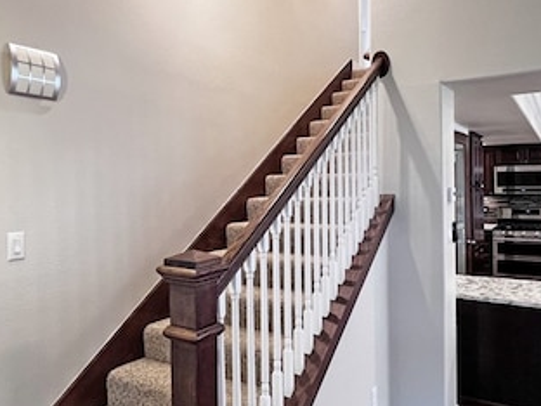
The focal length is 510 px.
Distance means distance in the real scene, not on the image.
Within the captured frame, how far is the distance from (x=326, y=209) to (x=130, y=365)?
1.29 metres

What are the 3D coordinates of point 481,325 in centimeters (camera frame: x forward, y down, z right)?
(346, 81, 140)

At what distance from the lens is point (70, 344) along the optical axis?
2392 mm

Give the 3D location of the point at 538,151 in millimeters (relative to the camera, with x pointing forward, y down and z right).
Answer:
(7369, -744, 3828)

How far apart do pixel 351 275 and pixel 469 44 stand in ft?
4.57

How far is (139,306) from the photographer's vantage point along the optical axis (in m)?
2.72

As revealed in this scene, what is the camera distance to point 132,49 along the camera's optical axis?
2.70 meters

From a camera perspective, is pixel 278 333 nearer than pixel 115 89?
Yes

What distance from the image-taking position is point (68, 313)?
2381mm

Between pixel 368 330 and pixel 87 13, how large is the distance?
84.4 inches

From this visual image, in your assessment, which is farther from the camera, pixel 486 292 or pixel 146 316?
pixel 486 292

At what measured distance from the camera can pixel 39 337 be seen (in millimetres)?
2262

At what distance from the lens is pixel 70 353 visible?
2393mm

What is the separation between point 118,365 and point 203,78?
1752 millimetres

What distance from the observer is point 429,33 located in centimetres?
284

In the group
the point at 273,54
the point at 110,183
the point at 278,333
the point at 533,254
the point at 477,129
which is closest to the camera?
the point at 278,333

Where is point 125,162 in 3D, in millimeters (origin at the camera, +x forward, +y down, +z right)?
(2656, -219, -771)

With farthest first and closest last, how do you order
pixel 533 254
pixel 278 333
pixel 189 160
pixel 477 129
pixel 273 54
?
pixel 533 254 > pixel 477 129 > pixel 273 54 > pixel 189 160 > pixel 278 333

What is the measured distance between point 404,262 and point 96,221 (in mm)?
1722

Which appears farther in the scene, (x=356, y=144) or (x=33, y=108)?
(x=356, y=144)

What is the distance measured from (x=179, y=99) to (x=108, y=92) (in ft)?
1.70

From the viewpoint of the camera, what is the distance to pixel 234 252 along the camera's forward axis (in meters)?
1.62

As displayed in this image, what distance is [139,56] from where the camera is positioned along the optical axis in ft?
8.98
